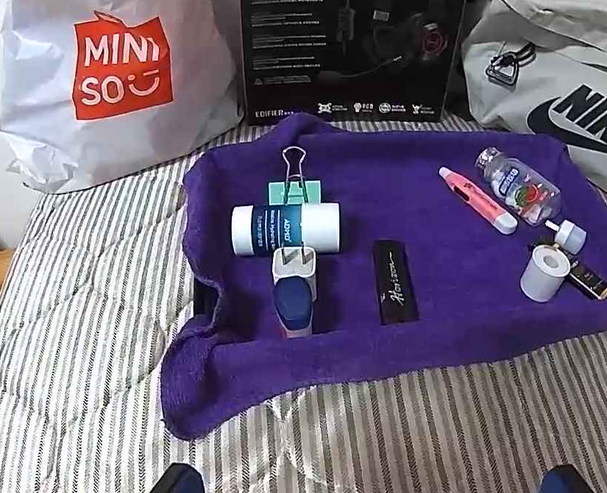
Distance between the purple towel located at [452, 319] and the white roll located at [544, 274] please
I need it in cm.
It's about 8.8 centimeters.

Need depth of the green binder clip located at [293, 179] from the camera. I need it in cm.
About 37.8 centimeters from the camera.

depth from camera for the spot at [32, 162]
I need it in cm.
Approximately 39.2 centimeters.

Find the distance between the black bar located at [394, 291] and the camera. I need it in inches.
Estimated at 11.5 inches.

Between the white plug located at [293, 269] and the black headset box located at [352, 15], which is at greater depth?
The black headset box is further.

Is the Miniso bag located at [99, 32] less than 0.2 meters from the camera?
no

